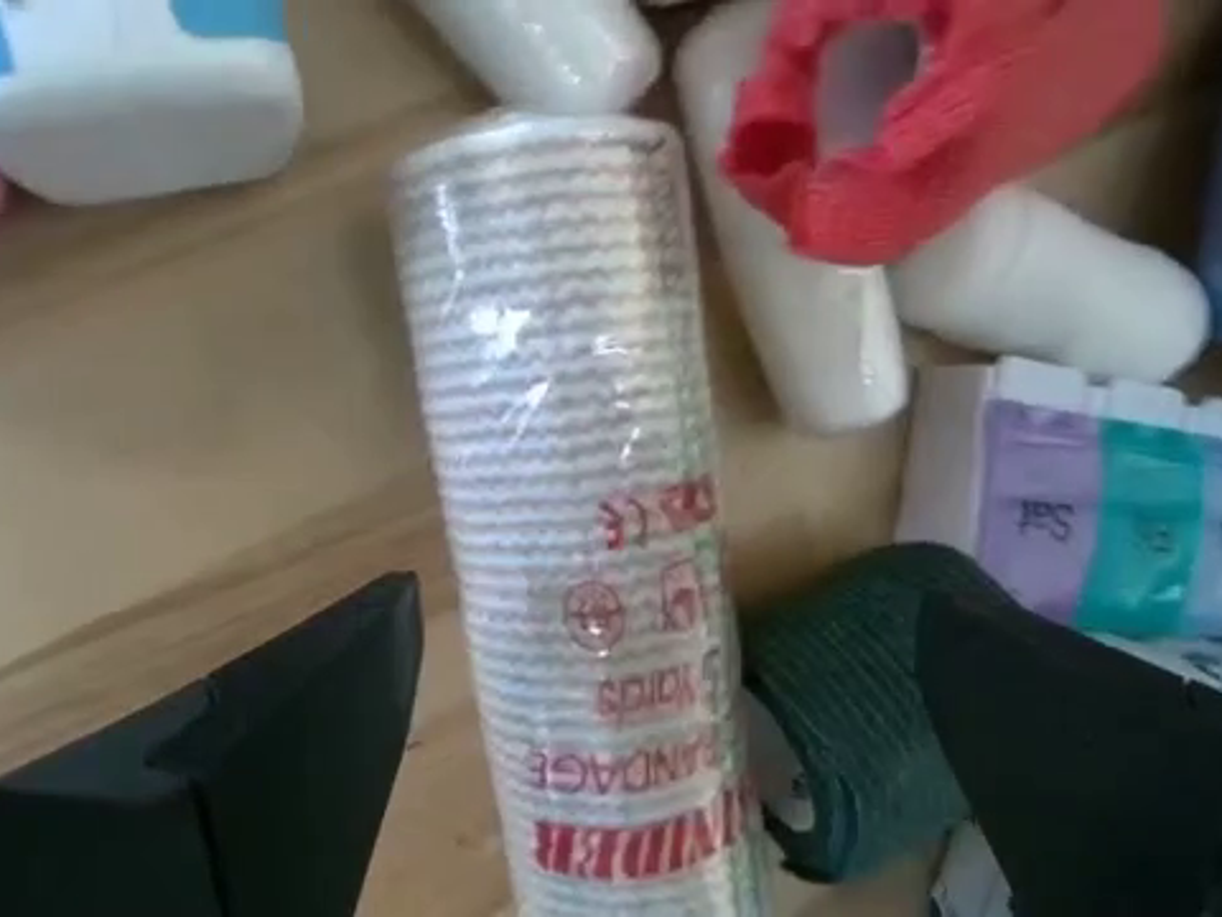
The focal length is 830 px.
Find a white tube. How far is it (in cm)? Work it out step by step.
Pixel: (1027, 284)
Edge pixels: (1031, 357), (1078, 217)
Size in pixels = √((1078 − 1031)² + (357 − 217)²) = 148 px
Actual size ≈ 3.0 cm
Distance from the camera = focal length × actual size / size in pixels = 830 × 3.0 / 148 = 16.8 cm
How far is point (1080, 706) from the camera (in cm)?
7.5
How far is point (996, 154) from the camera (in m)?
0.139
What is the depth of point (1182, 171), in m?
0.206
